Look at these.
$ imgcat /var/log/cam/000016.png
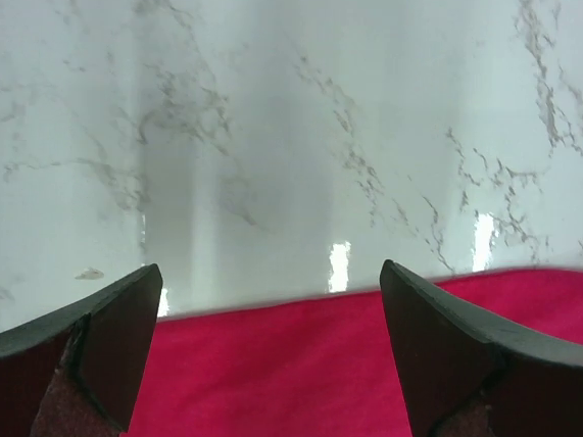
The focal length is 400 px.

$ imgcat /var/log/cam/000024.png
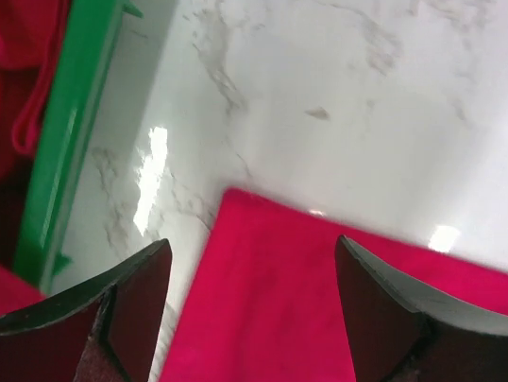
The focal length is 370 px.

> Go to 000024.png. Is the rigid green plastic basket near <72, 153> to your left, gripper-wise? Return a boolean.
True
